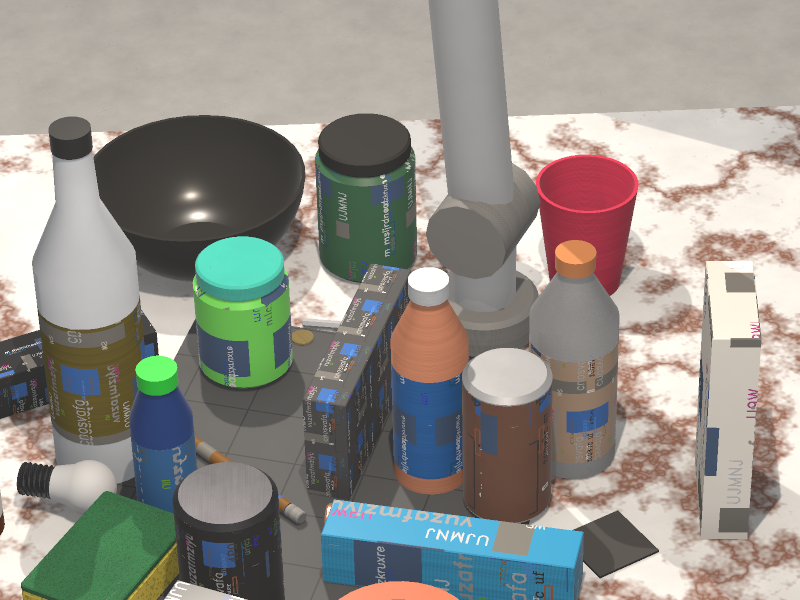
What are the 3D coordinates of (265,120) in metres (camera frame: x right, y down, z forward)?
(-0.174, -0.232, 3.651)

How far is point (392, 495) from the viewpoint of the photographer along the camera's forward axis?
213.5cm

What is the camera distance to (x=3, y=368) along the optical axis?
220.7cm

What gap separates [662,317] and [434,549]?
0.38 metres

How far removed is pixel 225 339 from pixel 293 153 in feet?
0.77

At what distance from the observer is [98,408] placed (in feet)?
6.91

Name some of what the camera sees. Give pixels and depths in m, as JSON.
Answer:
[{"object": "box", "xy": [727, 399], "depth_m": 2.009}, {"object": "jar", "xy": [365, 195], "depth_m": 2.291}]

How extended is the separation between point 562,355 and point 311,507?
0.22m

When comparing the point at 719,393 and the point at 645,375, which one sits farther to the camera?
the point at 645,375

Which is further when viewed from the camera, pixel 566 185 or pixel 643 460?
pixel 566 185

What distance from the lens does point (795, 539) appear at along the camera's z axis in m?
2.09

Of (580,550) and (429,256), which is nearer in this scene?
(580,550)

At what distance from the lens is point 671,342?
7.480 feet

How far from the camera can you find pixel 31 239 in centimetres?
241.2

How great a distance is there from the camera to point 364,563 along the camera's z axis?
6.691ft

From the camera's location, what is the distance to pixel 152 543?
2042 millimetres

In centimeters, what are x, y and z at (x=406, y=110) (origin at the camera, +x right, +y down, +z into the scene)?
(0.8, -24.6, 366.3)

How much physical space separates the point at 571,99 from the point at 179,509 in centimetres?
180.0
